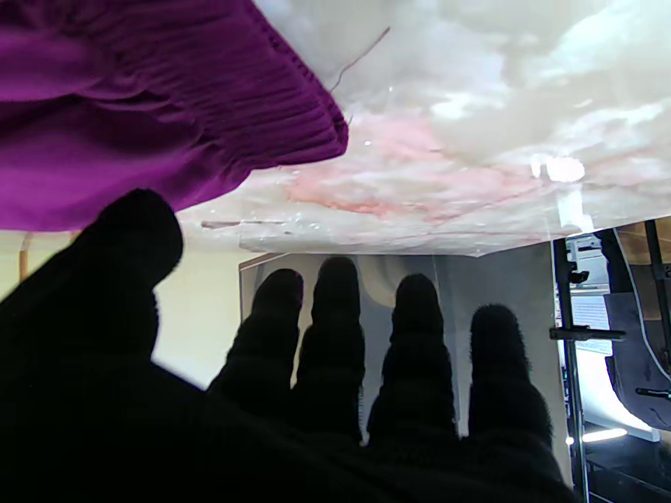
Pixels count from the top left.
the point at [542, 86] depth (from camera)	0.142 m.
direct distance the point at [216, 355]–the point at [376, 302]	0.268 m.
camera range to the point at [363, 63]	0.124 m.
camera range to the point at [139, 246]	0.070 m.
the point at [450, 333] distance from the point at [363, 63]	0.586 m.
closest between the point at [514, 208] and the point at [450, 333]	The point at [514, 208].
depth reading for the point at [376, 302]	0.637 m.
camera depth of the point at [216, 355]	0.574 m.
